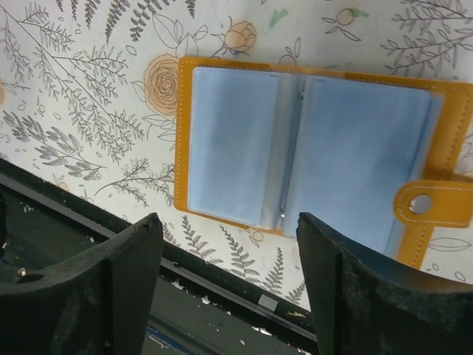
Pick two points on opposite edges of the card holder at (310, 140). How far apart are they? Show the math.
Real size ~ 15.8 cm
Edge pixels: (176, 149), (455, 176)
Size in pixels = sqrt((455 - 176)**2 + (176 - 149)**2) = 280 px
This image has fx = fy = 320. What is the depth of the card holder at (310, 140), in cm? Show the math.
Distance = focal length * real size / size in pixels = 320 * 15.8 / 280 = 18.1 cm
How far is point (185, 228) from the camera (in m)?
0.24
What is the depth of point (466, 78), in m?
0.15
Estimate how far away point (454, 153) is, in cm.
14.4
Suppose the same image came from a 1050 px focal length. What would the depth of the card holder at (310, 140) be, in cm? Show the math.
Distance = focal length * real size / size in pixels = 1050 * 15.8 / 280 = 59.2 cm
